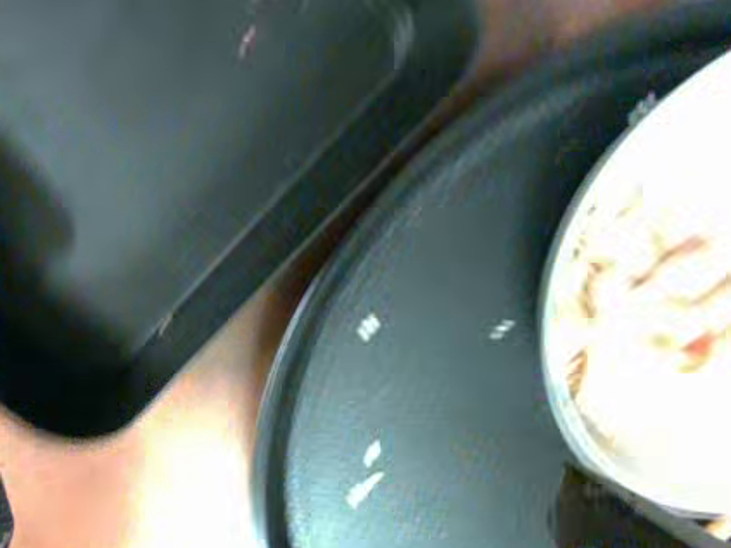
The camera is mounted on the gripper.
1. How far does the hand need to go straight ahead to be even with the shallow black tray located at <173, 118>? Reply in plain English.
About 128 millimetres.
2. What forward distance along the approach axis separates the fingertips from the round black tray located at <412, 522>? Reply in plain English.
Estimated 105 millimetres.
3. If the end effector should aim straight at the shallow black tray located at <173, 118>, what in-plane move is needed? Reply in plain English.
Slide 38 millimetres to the left and 43 millimetres up.
